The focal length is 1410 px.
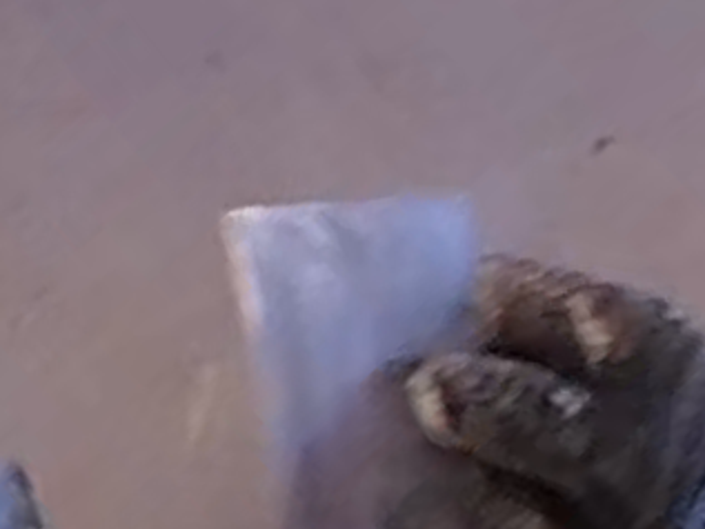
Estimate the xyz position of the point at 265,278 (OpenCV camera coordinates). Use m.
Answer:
(-0.023, 0.004, 0.374)

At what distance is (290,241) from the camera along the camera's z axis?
1.240 feet

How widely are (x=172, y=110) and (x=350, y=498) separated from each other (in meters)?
1.747

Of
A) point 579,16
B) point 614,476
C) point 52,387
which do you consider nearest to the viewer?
point 614,476

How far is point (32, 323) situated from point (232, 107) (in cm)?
49.4

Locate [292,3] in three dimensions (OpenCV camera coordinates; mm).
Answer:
(-91, -399, 2138)

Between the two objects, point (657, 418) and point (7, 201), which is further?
point (7, 201)

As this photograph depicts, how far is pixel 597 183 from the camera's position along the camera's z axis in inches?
82.01

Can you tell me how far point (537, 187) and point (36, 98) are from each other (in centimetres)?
74.9

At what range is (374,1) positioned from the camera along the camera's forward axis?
2164 millimetres

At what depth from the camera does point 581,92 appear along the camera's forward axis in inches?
81.15

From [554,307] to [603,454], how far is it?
48 mm

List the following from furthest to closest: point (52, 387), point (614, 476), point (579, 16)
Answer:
1. point (579, 16)
2. point (52, 387)
3. point (614, 476)

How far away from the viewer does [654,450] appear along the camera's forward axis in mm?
362

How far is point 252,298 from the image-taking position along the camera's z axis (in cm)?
37.4

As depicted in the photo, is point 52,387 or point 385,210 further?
point 52,387

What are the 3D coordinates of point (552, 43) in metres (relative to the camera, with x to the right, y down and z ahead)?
(0.294, -0.326, 2.090)

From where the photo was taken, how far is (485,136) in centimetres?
213.7

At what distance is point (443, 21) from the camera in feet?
7.058

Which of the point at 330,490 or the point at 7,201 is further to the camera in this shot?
the point at 7,201

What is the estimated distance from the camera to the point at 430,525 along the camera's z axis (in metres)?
0.385

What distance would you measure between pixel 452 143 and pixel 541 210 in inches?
6.62

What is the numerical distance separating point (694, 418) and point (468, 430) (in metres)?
0.058
